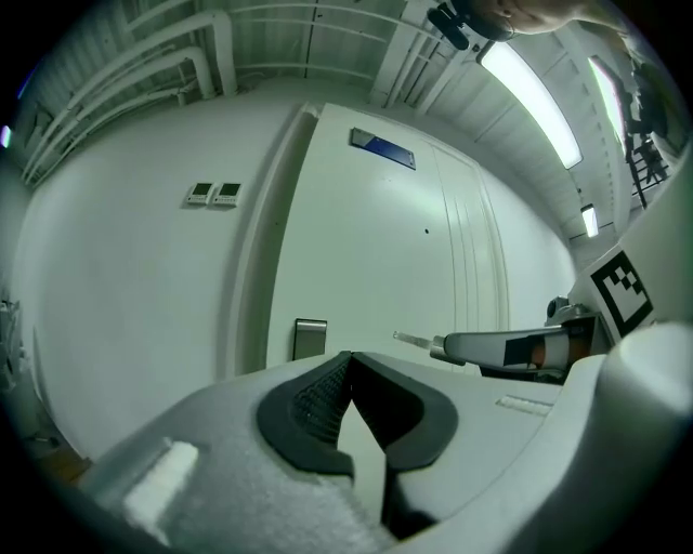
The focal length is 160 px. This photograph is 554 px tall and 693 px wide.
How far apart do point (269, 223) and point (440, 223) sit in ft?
1.848

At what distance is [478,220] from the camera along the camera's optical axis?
2.078 feet

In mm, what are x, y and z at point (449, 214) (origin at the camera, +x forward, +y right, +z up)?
(563, 395, 232)

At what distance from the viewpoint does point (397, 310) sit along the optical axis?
413 millimetres

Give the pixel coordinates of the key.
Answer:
(412,340)

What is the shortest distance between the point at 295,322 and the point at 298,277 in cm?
9.9

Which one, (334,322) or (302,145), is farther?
(302,145)

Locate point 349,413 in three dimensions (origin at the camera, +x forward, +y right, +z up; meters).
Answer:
(0.312, 0.000, -0.329)

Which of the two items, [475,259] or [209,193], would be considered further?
[475,259]

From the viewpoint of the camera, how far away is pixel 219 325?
33.6 centimetres

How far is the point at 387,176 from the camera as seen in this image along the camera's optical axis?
49.2 cm

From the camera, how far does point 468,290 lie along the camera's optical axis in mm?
521

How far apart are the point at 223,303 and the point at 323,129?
2.064 ft

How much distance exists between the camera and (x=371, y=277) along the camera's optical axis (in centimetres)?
40.6

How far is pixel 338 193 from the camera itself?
0.421 metres

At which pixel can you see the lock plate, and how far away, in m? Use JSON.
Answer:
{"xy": [310, 338], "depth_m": 0.328}

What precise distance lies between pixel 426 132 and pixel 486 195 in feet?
1.632

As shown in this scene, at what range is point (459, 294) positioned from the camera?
50.1 cm

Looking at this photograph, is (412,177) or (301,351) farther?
(412,177)
